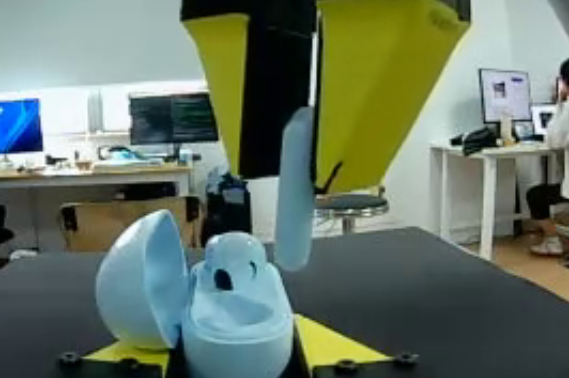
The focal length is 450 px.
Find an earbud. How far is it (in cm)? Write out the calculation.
Location: (294, 186)
Opposite edges: (294, 114), (294, 270)
Apparent size = 270 - 114 = 156 px
True size ≈ 3.2 cm
Distance = focal length * true size / apparent size = 450 * 3.2 / 156 = 9.2 cm
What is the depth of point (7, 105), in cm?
249.4
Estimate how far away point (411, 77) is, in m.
0.07
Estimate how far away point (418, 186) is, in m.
2.77
